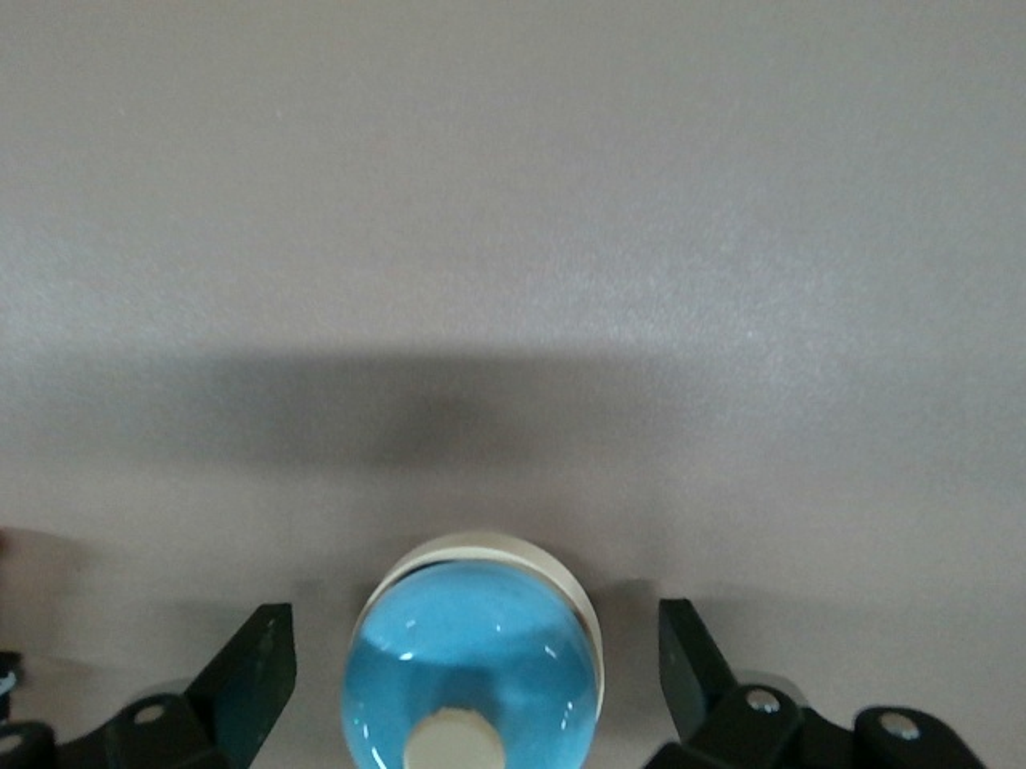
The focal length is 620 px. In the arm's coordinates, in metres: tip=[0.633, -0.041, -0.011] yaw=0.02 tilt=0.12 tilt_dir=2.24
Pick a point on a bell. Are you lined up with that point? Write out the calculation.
Bell: at (473, 673)
Spot straight below the gripper: (475, 612)
Gap right in the image ≈ 0.005 m
Gap up in the image ≈ 0.002 m
Image right, in the arm's axes = (cos(yaw), sin(yaw)) = (cos(0.02), sin(0.02)) = (1.000, 0.020)
Image up, in the arm's axes = (-sin(yaw), cos(yaw)) = (-0.020, 1.000)
Move = gap right · image right + gap up · image up = 0.005 · (1.000, 0.020) + 0.002 · (-0.020, 1.000) = (0.005, 0.002) m
Target = tip + move = (0.633, -0.041) + (0.005, 0.002) = (0.638, -0.039) m
Distance to move = √(0.005² + 0.002²) = 0.005 m
Lined up (within 0.02 m)? 0.005 < 0.02, so yes
